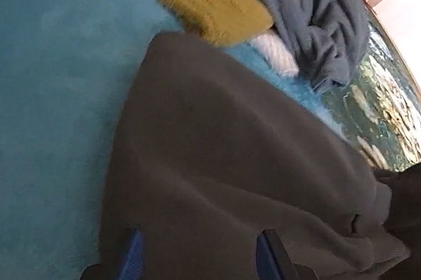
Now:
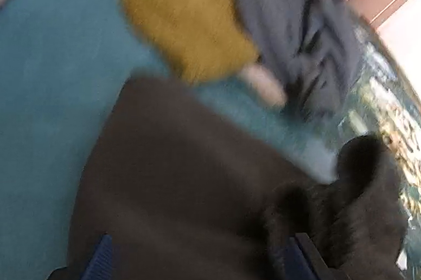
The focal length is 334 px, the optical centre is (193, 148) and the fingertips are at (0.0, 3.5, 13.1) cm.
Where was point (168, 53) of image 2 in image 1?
[187, 16]
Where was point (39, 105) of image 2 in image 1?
[60, 60]
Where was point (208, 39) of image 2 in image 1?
[226, 4]
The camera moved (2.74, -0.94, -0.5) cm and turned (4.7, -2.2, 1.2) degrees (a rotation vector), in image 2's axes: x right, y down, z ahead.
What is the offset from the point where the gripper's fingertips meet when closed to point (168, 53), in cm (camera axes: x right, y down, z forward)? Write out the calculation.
Match in image 1: (187, 16)
Lens distortion: small
Without the rotation = (187, 16) rotated by (-4.7, 2.2, -1.2) degrees = (197, 47)
Parallax in x = 197 - 168 = 29 px
Pixels from centre = 197 - 193 = 4 px
Depth = (focal length * move right - pixels from centre * move ahead) / parallax = (334 * 2.74 - 4 * (-0.5)) / 29 = (915.16 - (-2)) / 29 = 917.16 / 29 = 31.6 cm
Right of the camera ≈ -2.5 cm
Down from the camera ≈ -9.3 cm
Offset = (right, down, depth) - fingertips = (-2.5, -9.3, 31.6) - (0.0, 3.5, 13.1) = (-2.5, -12.8, 18.5) cm
Would the fingertips close on that exact spot? no
